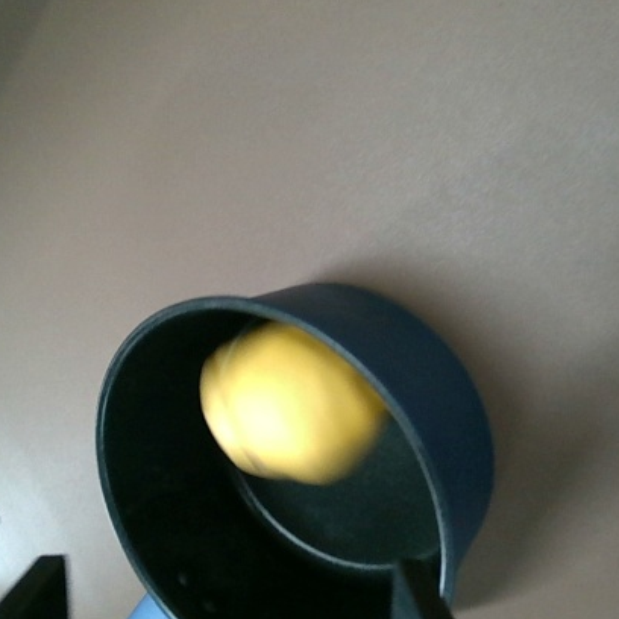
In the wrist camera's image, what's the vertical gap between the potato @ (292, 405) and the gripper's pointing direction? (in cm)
up: 3.3 centimetres
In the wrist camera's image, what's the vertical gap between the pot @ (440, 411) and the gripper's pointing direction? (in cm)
up: 3.3 centimetres
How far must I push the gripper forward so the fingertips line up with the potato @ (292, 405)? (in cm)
7.6 centimetres
